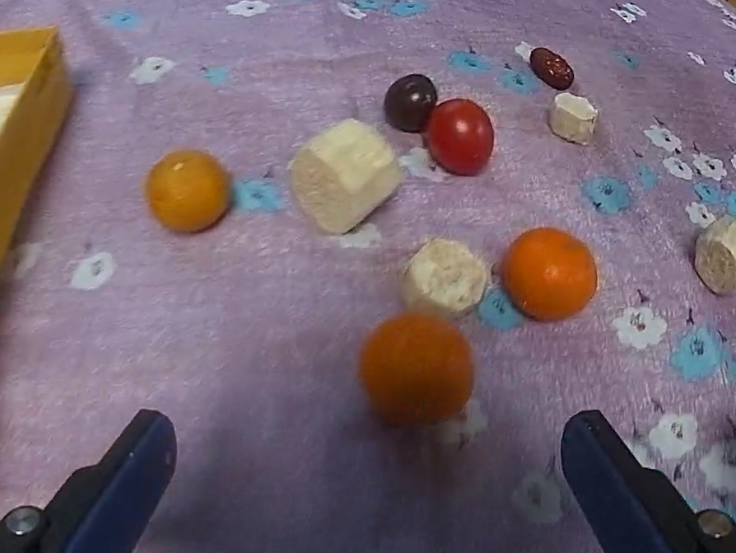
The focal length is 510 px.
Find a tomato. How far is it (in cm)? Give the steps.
Pixel: (458, 133)
Endpoints: (447, 170), (472, 101)
Apparent span = √((472 − 447)² + (170 − 101)²) = 73 px
Real span ≈ 3.1 cm
Depth = focal length × real span / apparent span = 510 × 3.1 / 73 = 21.7 cm
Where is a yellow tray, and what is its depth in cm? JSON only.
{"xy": [15, 70], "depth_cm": 21.0}
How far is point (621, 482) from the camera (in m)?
0.080
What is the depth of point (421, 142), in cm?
22.5
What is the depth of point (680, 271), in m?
0.202
